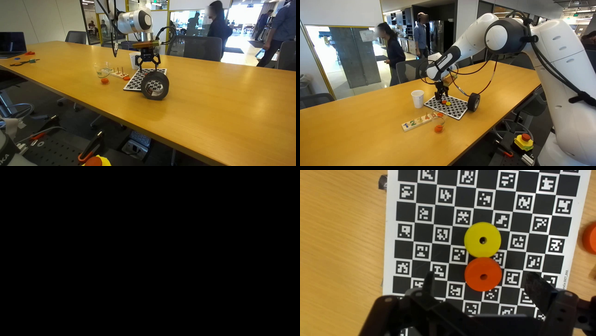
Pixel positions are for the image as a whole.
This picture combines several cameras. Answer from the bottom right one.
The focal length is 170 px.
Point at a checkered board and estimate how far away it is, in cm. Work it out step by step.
Pixel: (444, 214)
Edges: (385, 237), (575, 245)
Size in the image = sqrt((575 - 385)^2 + (245 - 237)^2) = 190 px
Physical size ≈ 19.8 cm
Distance from the camera = focal length * physical size / size in the image = 170 * 19.8 / 190 = 17.7 cm
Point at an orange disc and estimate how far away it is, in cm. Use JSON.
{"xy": [483, 268], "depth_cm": 16.6}
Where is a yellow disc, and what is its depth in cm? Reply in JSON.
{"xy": [478, 248], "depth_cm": 16.9}
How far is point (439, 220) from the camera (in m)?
0.176
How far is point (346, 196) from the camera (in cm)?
20.0
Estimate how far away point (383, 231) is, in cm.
20.2
